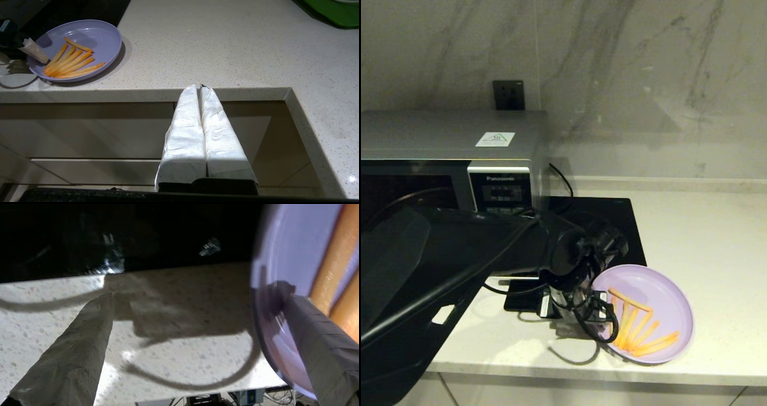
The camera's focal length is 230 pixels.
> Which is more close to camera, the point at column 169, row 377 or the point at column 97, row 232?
point at column 97, row 232
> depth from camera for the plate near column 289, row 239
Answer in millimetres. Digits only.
120
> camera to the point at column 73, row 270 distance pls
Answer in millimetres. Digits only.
124
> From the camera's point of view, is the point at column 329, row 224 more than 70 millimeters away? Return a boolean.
true
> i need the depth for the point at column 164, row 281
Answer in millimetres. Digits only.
134
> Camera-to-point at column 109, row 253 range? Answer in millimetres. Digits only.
123
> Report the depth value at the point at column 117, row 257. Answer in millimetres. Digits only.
124
